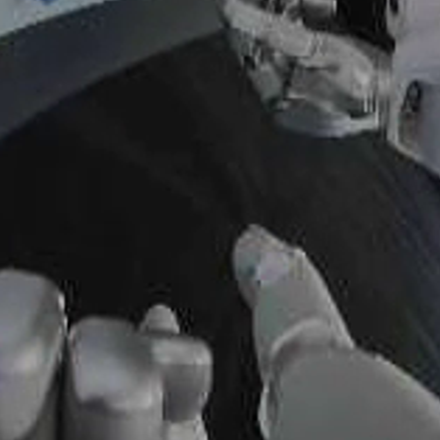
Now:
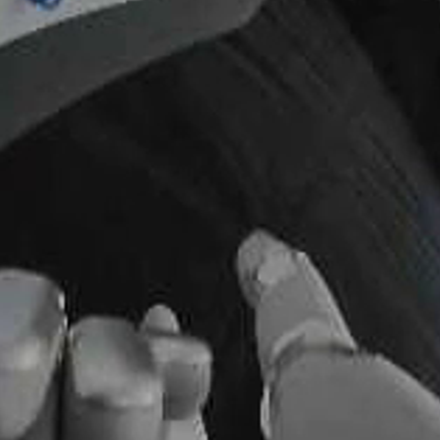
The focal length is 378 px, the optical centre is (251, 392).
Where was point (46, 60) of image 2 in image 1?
[45, 53]
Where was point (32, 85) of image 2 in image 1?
[30, 78]
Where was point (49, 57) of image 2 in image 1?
[48, 50]
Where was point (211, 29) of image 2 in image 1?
[209, 26]
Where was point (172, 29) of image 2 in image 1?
[170, 25]
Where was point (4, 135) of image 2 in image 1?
[2, 128]
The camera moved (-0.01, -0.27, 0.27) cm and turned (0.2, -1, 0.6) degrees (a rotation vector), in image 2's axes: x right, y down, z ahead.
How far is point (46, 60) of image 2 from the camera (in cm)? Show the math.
In image 1: (45, 53)
Lens distortion: too large to triangulate
Depth by eye ~ 23.6 cm
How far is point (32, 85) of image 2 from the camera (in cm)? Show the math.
In image 1: (30, 78)
Lens distortion: too large to triangulate
Depth by eye ~ 24.5 cm
